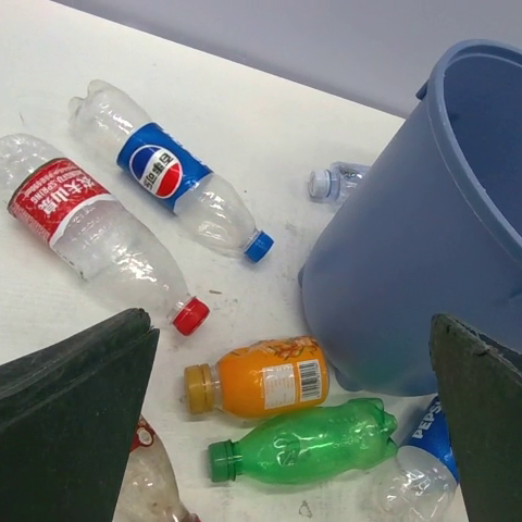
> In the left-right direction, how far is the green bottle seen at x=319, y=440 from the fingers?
Right 0.016 metres
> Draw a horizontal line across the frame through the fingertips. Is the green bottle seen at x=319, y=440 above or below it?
Below
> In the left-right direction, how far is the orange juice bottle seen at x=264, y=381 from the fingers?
Left 0.029 metres
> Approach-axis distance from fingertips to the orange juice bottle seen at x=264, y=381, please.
About 0.089 metres
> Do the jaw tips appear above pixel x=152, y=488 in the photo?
Yes
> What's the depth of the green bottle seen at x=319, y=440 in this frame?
About 0.388 metres
